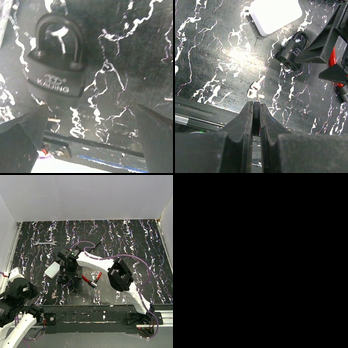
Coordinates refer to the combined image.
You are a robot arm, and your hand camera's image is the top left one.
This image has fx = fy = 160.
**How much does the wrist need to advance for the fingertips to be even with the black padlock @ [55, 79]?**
Ignoring sideways offset, the black padlock @ [55, 79] is ahead of the fingertips along the approach axis by 0.014m.

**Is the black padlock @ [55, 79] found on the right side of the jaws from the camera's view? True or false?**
False

